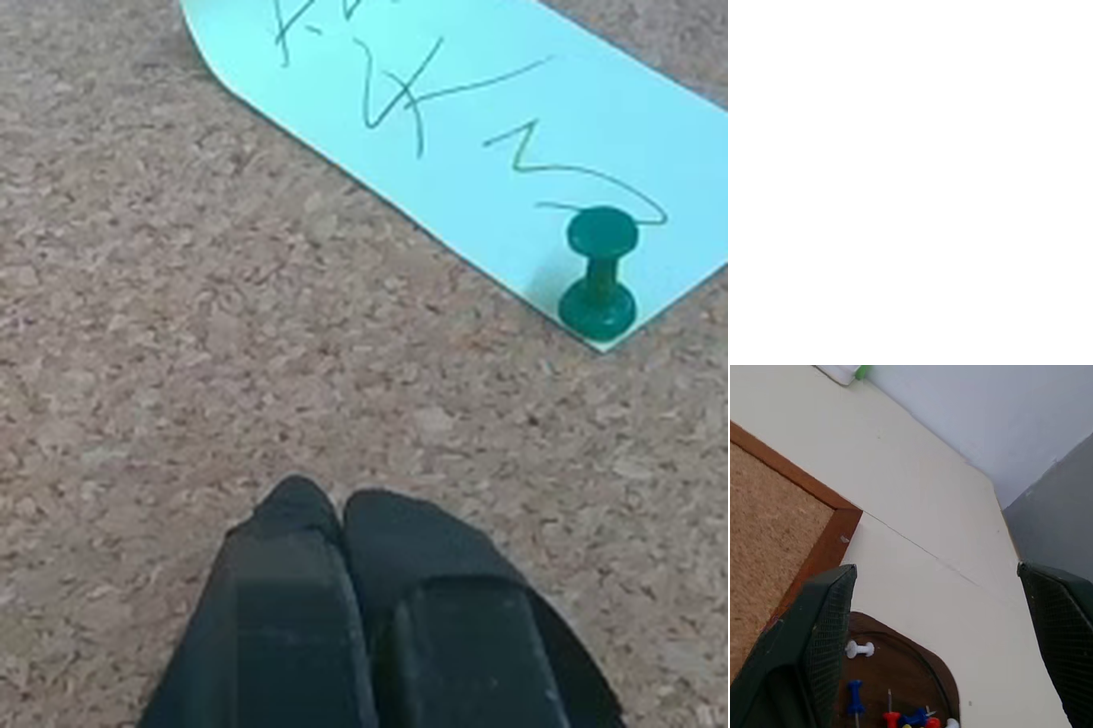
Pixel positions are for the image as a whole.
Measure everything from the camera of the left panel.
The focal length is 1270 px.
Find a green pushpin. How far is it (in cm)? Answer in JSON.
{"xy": [594, 277], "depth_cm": 12.9}
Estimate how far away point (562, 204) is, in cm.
14.7
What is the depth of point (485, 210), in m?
0.14
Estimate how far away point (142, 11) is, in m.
0.17
